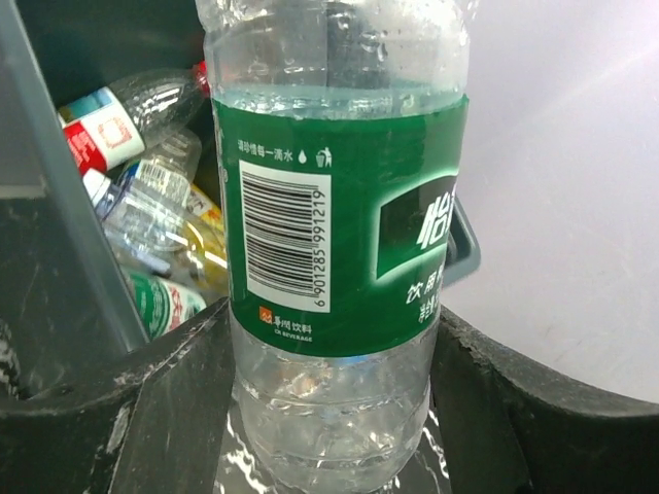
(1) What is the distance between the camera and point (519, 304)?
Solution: 71.0 centimeters
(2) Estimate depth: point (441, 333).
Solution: 11.8 centimeters
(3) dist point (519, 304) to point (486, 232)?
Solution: 12.8 centimeters
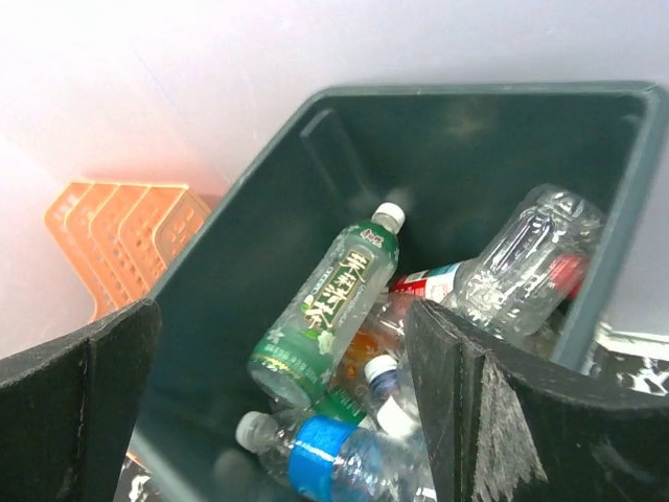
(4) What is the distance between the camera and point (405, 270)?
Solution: 52.0 centimeters
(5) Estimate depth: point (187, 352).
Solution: 35.4 centimeters
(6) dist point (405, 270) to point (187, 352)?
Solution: 26.4 centimeters
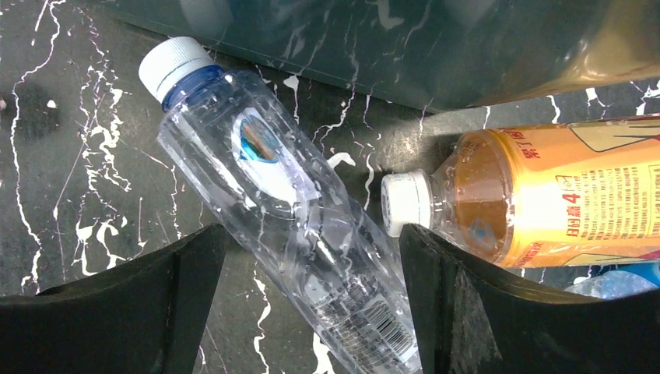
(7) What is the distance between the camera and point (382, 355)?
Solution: 14.9 centimeters
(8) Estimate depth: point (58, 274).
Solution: 19.5 centimeters
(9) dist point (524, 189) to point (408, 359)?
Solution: 8.8 centimeters
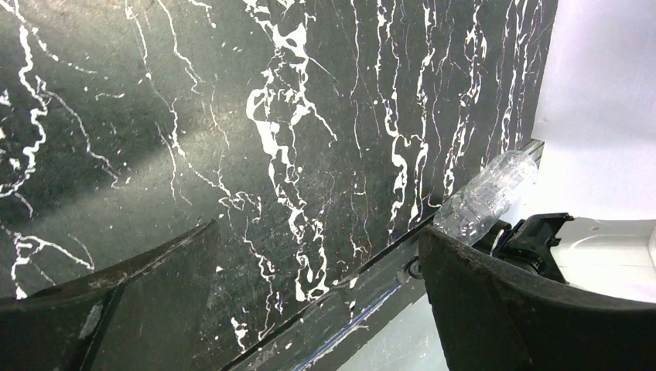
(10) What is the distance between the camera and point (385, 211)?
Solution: 36.9 centimeters
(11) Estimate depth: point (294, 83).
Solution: 24.1 centimeters
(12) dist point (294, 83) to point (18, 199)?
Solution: 17.1 centimeters
